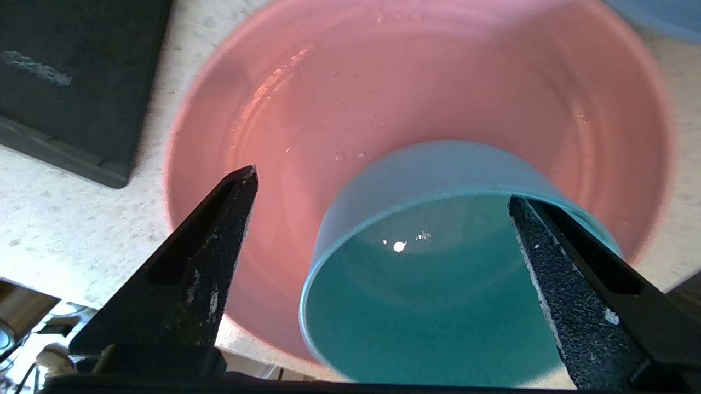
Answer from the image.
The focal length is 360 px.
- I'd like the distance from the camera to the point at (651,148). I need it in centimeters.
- 13.0 centimeters.
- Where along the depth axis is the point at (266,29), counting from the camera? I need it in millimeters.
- 111 millimeters.
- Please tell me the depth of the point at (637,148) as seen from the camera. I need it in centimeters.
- 13.2 centimeters.
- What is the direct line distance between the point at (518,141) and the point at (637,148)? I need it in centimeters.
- 4.2 centimeters.
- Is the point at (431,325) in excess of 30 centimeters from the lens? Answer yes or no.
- No.
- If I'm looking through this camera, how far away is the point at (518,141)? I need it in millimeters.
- 150 millimeters.
